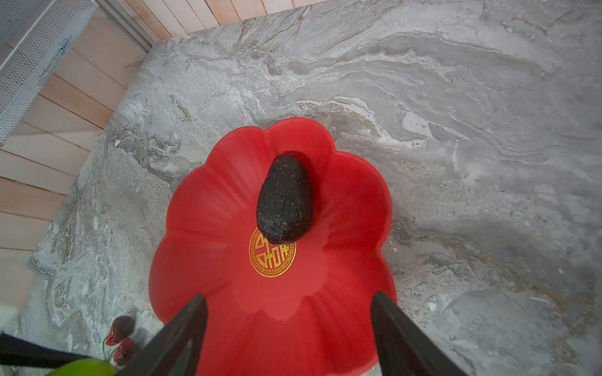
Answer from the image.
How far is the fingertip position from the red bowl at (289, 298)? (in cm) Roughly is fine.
It measures 13 cm.
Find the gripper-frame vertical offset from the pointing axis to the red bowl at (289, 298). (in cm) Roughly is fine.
Move 10 cm down.
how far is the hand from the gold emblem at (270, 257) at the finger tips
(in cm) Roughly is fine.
Approximately 14 cm.
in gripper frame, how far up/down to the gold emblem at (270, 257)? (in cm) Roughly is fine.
You'd move 9 cm down.
